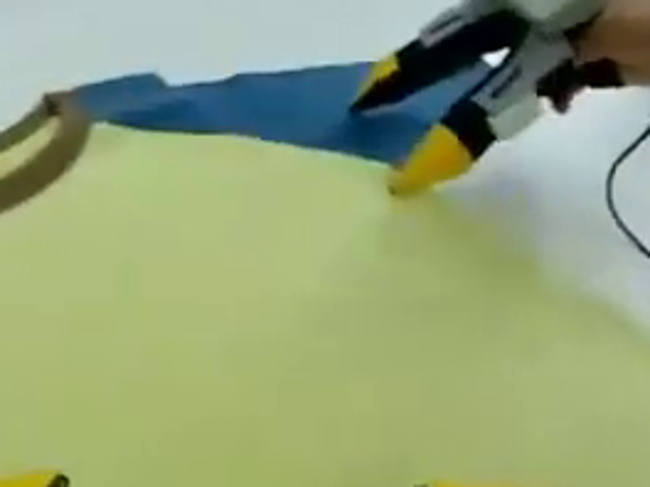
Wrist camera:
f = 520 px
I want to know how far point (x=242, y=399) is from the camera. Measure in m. 0.183
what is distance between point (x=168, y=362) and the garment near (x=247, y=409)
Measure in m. 0.034
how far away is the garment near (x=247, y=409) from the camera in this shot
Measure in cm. 18.1
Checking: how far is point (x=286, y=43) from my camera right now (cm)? 43.2
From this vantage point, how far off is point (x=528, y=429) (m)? 0.212
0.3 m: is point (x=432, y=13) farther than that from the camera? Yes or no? Yes
